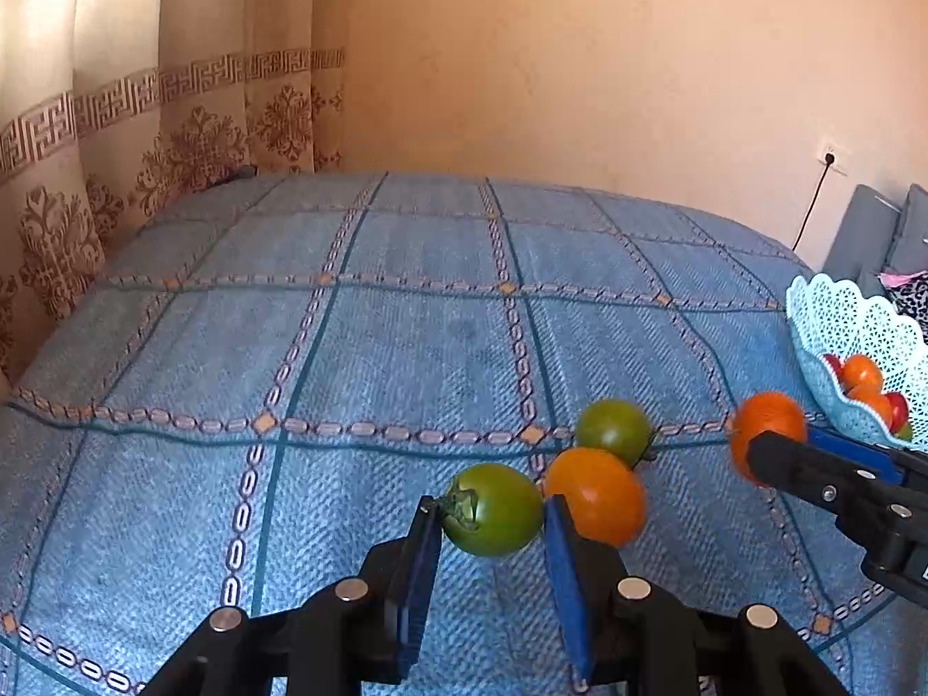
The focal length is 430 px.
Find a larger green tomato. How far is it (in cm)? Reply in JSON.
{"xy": [491, 505], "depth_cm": 11.2}
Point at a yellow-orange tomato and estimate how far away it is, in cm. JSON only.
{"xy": [603, 493], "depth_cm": 15.4}
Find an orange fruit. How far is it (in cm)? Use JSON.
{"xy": [765, 411], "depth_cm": 14.3}
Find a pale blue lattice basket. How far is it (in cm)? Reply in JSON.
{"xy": [831, 317], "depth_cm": 29.2}
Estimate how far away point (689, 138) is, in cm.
97.2
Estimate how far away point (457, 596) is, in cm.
14.6
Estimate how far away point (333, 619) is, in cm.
6.8
